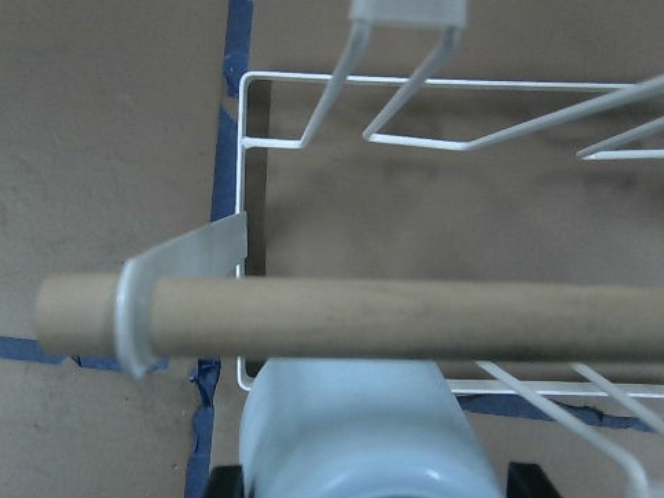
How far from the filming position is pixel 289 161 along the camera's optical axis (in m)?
0.267

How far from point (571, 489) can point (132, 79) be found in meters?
0.263

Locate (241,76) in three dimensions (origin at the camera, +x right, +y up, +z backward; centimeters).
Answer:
(-3.8, 7.1, -26.5)

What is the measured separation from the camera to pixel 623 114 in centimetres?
26.7

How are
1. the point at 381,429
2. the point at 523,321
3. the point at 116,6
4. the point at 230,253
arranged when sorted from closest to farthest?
1. the point at 523,321
2. the point at 381,429
3. the point at 230,253
4. the point at 116,6

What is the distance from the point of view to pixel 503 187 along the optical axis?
0.269 metres

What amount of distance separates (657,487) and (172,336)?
0.327 feet

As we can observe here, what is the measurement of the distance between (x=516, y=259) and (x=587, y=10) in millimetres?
106

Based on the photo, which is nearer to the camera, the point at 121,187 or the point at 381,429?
the point at 381,429

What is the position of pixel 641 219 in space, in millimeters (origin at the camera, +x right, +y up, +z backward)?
(132, 13, -271)

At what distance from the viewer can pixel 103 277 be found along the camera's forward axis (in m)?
0.102

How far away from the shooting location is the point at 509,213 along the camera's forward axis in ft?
0.888

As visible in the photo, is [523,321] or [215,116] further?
[215,116]

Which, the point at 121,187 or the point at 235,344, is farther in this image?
the point at 121,187

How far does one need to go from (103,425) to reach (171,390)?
35 millimetres

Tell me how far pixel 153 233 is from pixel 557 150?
175 mm

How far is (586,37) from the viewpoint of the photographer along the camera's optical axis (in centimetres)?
26.3

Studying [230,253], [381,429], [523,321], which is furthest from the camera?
[230,253]

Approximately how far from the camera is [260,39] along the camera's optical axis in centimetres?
26.3

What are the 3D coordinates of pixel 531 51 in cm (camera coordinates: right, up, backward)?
(8.2, 8.1, -26.4)

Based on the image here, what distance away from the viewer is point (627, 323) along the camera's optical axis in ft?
0.327

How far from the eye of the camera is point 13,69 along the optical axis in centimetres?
26.4

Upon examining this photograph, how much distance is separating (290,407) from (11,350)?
0.613 feet
